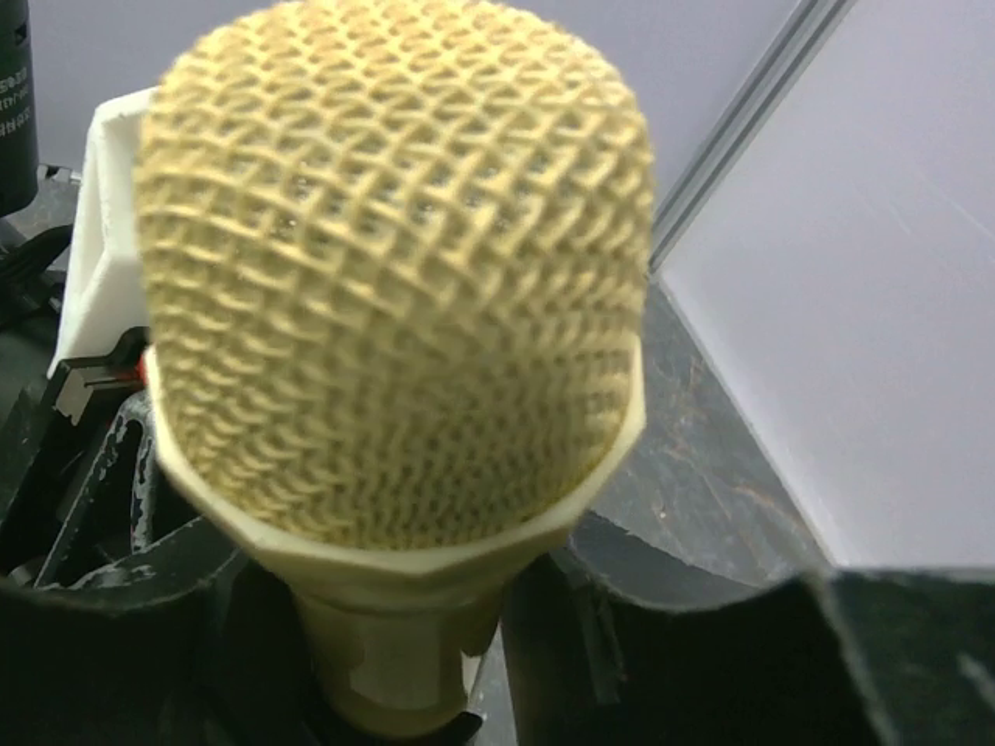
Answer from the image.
Prompt: Are my fingertips within 0.05 m of the microphone? Return a boolean.
Response: false

